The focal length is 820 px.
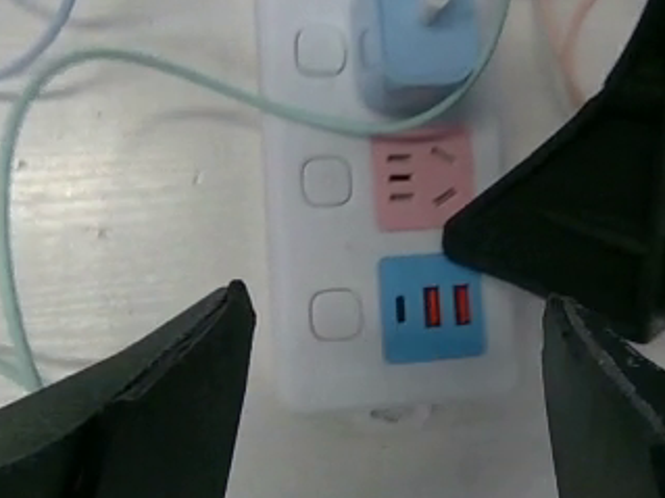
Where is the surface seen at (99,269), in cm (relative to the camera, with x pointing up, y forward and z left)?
(-0.7, 27.9, 7.6)

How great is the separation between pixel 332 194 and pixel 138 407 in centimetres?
16.9

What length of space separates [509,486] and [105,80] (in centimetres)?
20.0

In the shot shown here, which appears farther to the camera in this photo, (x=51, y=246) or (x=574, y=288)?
(x=51, y=246)

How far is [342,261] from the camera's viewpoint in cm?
26.0

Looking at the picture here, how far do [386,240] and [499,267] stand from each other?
0.129ft

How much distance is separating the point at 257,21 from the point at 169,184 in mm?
64

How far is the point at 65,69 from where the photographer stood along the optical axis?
11.03 inches

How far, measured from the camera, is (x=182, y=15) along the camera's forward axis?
0.285 meters

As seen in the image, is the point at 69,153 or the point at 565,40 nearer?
the point at 69,153

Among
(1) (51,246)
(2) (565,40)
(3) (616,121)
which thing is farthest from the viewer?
(2) (565,40)

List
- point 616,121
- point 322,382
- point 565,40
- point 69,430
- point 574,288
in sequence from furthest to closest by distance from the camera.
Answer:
1. point 565,40
2. point 322,382
3. point 574,288
4. point 616,121
5. point 69,430

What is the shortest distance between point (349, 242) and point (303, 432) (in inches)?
2.79

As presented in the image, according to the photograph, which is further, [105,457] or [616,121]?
[616,121]

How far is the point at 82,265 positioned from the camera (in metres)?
0.279

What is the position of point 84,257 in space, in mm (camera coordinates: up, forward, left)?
(-2, 279, 81)

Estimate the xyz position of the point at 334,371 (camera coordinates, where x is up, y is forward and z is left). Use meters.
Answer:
(-0.038, 0.258, -0.001)

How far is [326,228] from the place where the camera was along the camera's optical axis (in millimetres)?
260

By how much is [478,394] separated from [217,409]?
150 mm

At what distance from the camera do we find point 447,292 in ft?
0.862

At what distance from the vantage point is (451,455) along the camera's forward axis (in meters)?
0.291

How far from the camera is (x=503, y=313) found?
265mm

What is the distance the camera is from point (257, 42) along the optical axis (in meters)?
0.288
